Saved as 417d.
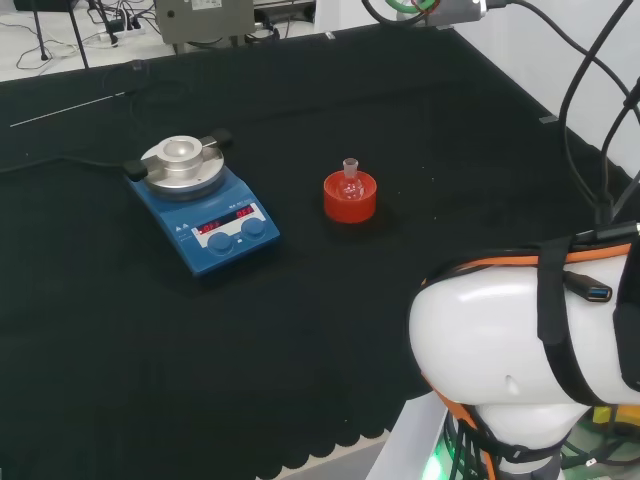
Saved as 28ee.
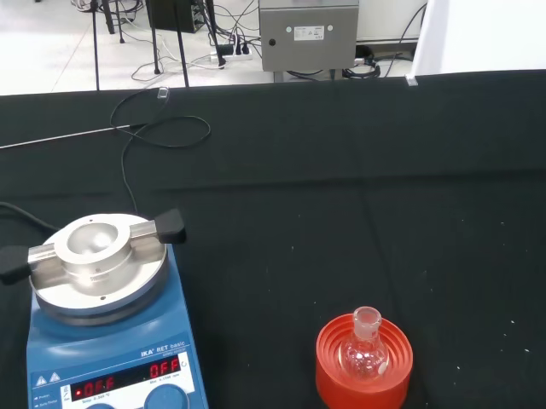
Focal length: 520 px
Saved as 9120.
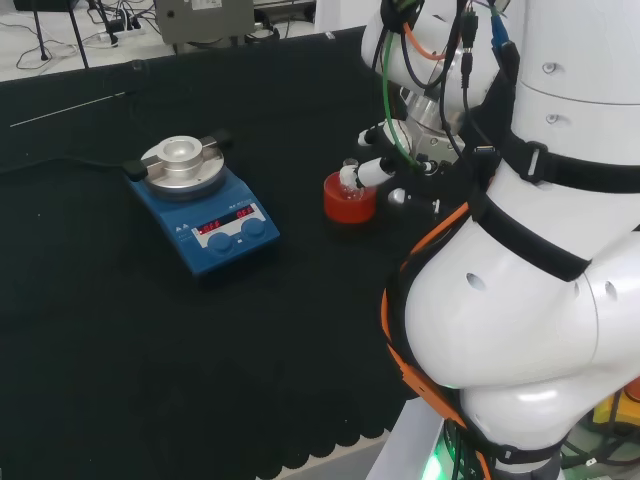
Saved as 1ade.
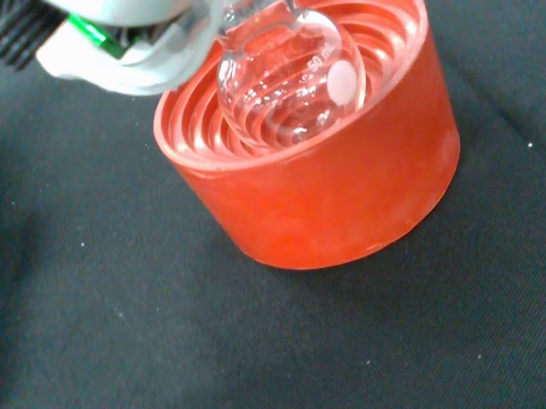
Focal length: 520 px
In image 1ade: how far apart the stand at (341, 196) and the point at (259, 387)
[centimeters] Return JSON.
{"answer_cm": 6.2}

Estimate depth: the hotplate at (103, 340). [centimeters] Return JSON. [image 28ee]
{"answer_cm": 52.2}

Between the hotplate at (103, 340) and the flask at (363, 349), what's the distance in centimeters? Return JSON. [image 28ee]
{"answer_cm": 25.6}

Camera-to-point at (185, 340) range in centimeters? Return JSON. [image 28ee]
{"answer_cm": 52.6}

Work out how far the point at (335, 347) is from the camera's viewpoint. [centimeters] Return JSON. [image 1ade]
{"answer_cm": 15.3}

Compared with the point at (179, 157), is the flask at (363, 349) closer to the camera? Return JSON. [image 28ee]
{"answer": true}

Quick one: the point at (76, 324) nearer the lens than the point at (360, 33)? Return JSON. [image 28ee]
{"answer": true}

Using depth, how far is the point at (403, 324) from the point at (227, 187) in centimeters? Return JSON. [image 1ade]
{"answer_cm": 6.4}

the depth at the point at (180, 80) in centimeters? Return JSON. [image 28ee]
{"answer_cm": 266.1}

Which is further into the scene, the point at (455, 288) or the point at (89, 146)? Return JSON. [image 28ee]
{"answer": "point at (89, 146)"}

